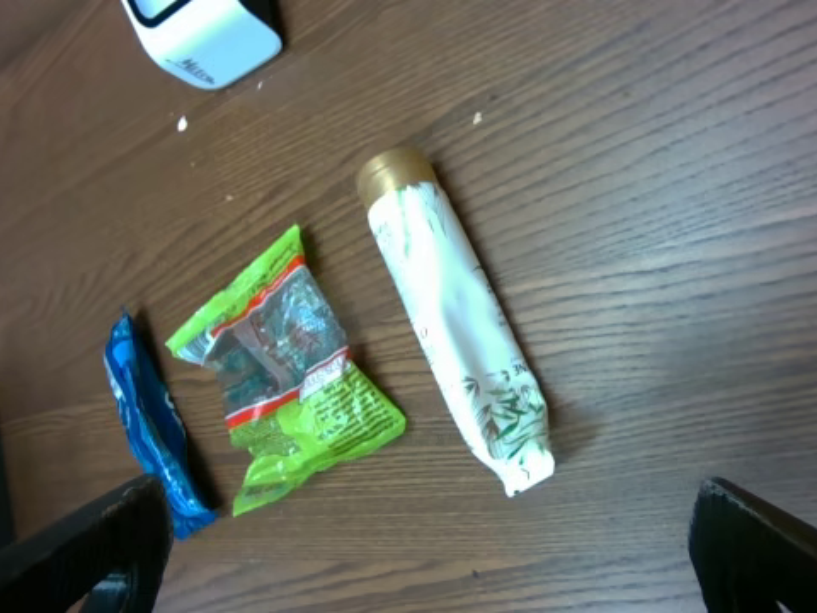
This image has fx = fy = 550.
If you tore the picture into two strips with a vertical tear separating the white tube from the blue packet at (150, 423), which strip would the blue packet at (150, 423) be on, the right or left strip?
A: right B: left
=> B: left
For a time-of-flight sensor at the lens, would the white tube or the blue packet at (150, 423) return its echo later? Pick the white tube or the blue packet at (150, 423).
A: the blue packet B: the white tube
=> A: the blue packet
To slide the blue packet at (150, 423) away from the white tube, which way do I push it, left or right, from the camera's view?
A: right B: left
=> B: left
